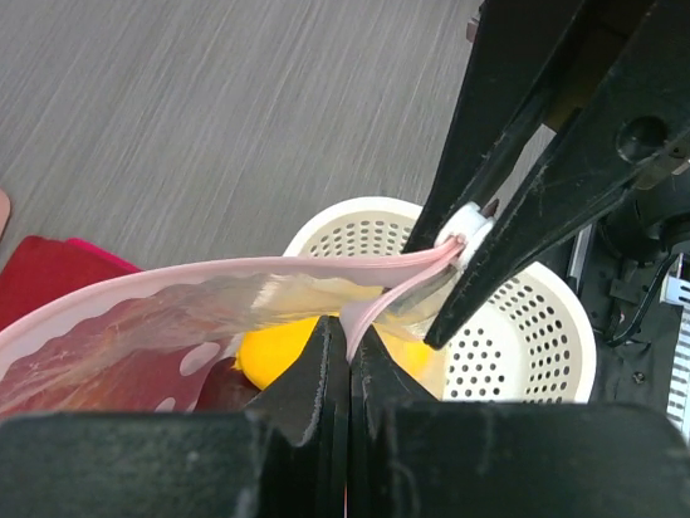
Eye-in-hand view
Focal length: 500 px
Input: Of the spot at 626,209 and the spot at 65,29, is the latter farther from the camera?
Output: yes
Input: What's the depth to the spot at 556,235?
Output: Its depth is about 12.1 cm.
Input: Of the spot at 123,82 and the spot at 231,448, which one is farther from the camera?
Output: The spot at 123,82.
